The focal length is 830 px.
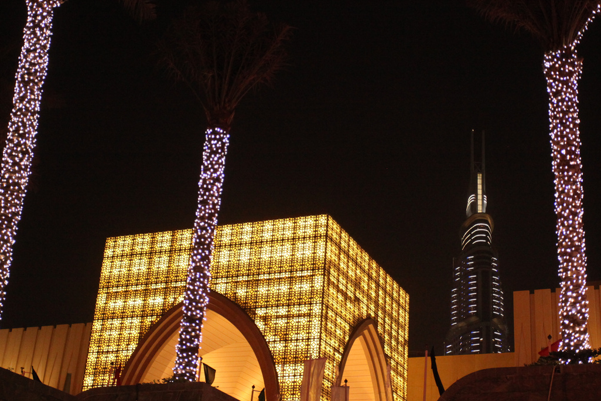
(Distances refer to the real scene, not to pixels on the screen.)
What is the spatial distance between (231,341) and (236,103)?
15169mm

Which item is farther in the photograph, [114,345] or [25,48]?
[114,345]

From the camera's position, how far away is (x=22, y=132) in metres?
17.2

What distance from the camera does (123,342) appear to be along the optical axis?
103 feet

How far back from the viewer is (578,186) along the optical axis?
51.1ft

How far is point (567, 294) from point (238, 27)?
1027cm

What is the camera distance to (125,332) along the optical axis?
1246 inches

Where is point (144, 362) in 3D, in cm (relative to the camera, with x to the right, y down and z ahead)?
(-565, 590, 3075)

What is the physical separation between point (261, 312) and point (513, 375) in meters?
19.2

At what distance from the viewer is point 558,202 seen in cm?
1552

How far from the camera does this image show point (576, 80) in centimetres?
1641

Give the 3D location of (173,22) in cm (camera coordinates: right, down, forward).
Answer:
(-320, -447, 2088)

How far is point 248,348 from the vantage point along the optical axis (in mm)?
33952

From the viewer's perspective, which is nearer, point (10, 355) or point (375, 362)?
point (375, 362)

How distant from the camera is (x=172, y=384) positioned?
11.8 meters

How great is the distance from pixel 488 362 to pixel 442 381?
240 centimetres

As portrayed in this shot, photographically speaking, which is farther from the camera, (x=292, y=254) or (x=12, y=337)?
(x=12, y=337)

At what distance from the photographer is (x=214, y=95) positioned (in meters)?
20.7

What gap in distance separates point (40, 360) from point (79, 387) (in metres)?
2.81

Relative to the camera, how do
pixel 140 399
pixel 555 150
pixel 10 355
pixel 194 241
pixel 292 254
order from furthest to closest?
pixel 10 355
pixel 292 254
pixel 194 241
pixel 555 150
pixel 140 399

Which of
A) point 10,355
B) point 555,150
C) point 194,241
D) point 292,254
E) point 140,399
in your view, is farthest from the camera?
point 10,355

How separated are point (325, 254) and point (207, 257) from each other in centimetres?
967

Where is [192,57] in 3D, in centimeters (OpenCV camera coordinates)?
(-269, -358, 2074)
